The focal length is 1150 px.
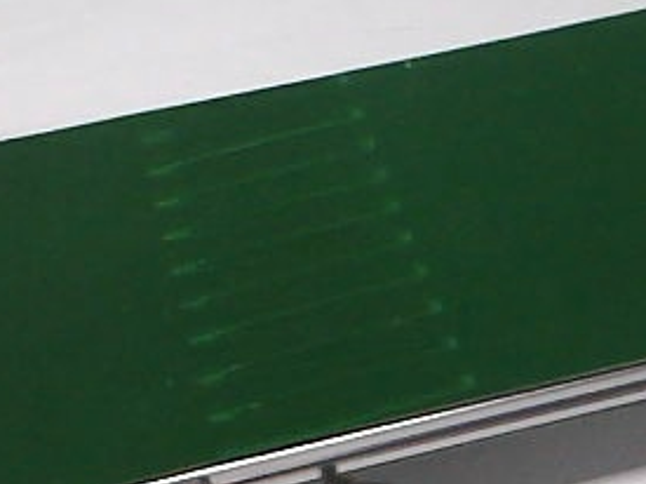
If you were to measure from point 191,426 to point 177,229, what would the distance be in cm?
7.6

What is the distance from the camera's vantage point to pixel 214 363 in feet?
1.15

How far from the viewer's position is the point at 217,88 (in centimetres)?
52.3

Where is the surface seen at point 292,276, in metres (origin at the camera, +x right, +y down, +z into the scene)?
(-0.010, 0.011, 0.371)

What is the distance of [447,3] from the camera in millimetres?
555

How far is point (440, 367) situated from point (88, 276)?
11.8 cm

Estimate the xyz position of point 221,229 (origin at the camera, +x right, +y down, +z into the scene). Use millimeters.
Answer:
(-34, -4, 384)

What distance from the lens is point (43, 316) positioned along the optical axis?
364 millimetres

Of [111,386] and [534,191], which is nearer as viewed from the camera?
[111,386]

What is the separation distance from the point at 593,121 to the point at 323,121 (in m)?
0.10

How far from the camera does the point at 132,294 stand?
0.37m

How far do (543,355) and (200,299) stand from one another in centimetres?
10.9

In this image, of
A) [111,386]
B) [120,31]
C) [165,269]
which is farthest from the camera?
[120,31]

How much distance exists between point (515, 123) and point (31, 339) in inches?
7.16

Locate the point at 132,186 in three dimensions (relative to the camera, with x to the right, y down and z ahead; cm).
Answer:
(-6.5, -1.9, 39.7)

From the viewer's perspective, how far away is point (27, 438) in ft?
1.10

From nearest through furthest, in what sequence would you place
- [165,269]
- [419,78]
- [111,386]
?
[111,386], [165,269], [419,78]

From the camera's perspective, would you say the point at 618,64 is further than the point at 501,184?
Yes

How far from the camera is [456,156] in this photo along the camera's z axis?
15.79 inches

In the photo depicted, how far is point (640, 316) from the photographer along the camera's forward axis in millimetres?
357

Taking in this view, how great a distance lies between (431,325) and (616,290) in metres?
0.06

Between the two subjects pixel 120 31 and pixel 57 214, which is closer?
pixel 57 214

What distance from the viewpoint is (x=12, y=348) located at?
356 millimetres
